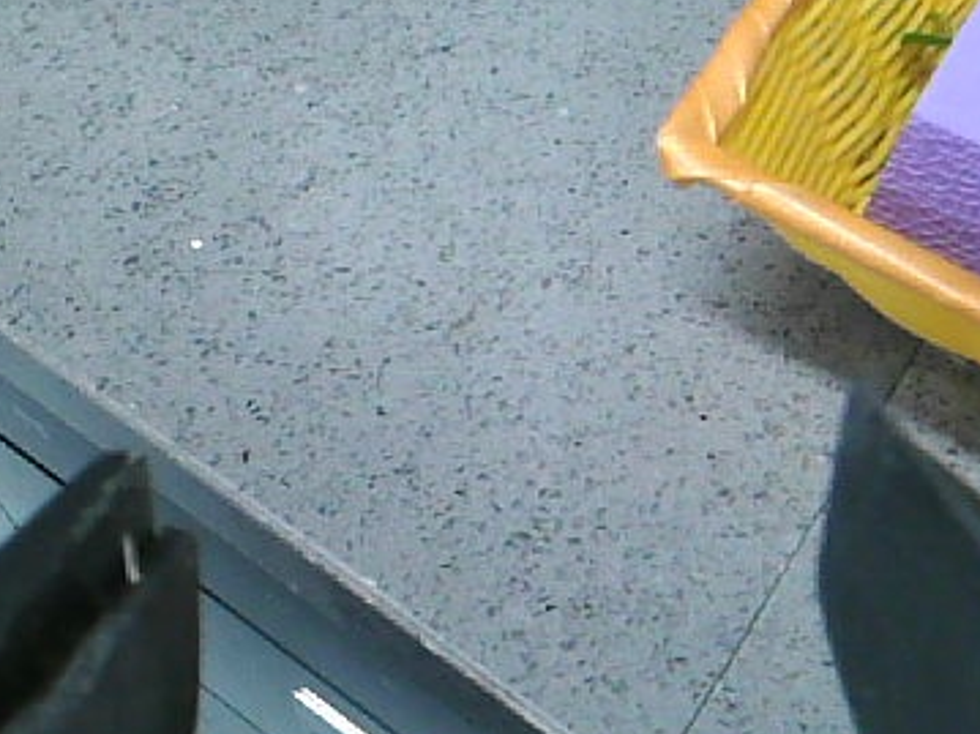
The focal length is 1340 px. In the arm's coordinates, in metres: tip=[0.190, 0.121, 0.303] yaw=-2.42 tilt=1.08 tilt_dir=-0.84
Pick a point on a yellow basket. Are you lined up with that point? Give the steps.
Yellow basket: pixel (787, 121)
Going straight down, the gripper lands: below the picture
Gap right in the picture ≈ 0.070 m
Gap up in the picture ≈ 0.175 m
Picture right, in the arm's axes = (cos(yaw), sin(yaw)) = (cos(-2.42), sin(-2.42)) = (-0.751, -0.661)
Picture up, in the arm's axes = (-sin(yaw), cos(yaw)) = (0.661, -0.751)
Move = gap right × picture right + gap up × picture up = 0.070 × (-0.751, -0.661) + 0.175 × (0.661, -0.751) = (0.063, -0.178) m
Goal = tip + move = (0.190, 0.121) + (0.063, -0.178) = (0.253, -0.057) m
Distance to move = √(0.063² + (-0.178)²) = 0.189 m
Lined up (within 0.02 m)? 0.189 ≥ 0.02, so no
